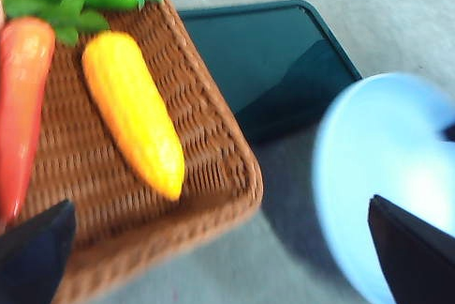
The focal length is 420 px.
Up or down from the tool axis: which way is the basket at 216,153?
Down

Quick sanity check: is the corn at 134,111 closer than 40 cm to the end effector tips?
Yes

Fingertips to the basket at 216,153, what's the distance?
Approx. 21.6 cm

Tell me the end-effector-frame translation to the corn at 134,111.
6.7 cm to the left / 4.2 cm down / 18.8 cm forward

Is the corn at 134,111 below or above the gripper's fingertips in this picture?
Above

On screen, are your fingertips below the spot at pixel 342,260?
No

